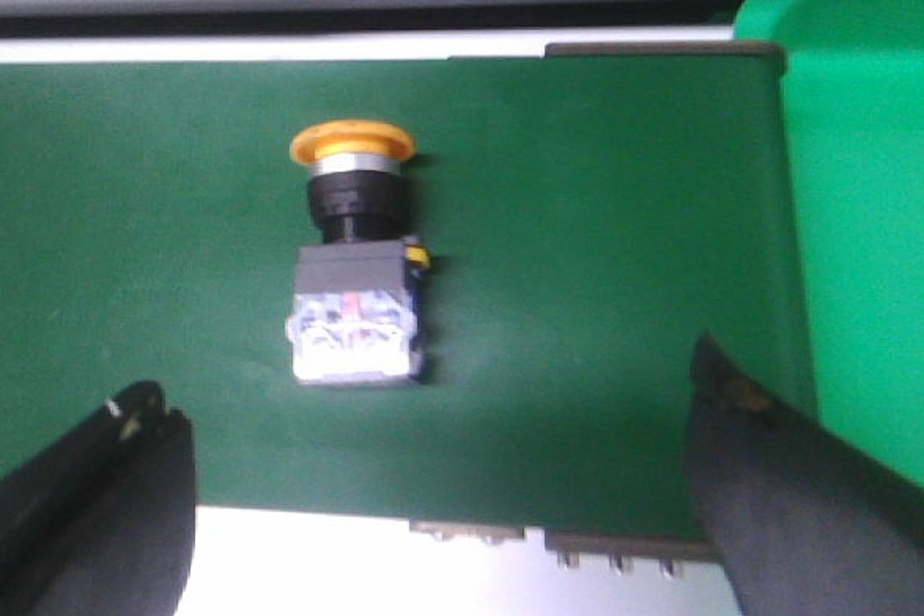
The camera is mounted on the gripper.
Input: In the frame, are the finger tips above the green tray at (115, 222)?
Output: no
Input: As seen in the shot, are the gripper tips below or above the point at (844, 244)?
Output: below
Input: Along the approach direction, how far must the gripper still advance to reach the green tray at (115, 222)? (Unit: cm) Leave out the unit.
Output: 14.4
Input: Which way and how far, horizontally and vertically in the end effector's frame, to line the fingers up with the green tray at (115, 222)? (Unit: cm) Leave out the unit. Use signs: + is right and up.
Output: -10.5, -2.1
